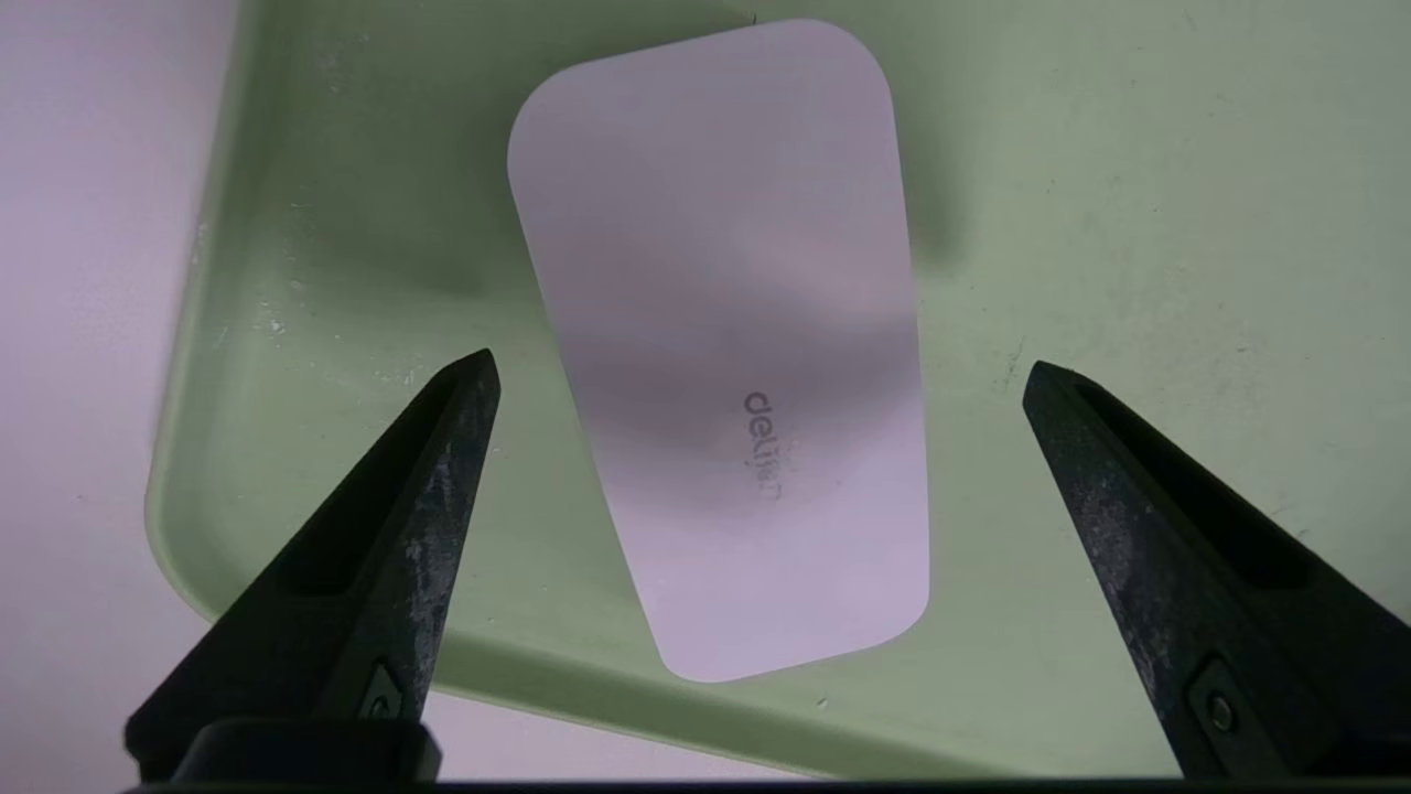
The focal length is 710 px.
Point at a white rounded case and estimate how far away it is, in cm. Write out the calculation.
Location: (717, 332)
Endpoints: (571, 391), (916, 314)
Apparent span = √((916 − 571)² + (391 − 314)²) = 353 px
Actual span ≈ 6.1 cm
Distance = focal length × actual span / apparent span = 710 × 6.1 / 353 = 12.3 cm
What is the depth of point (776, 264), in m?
0.116
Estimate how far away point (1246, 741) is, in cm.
7.2
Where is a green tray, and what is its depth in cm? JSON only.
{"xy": [1102, 222], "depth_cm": 15.2}
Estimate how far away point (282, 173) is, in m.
0.126
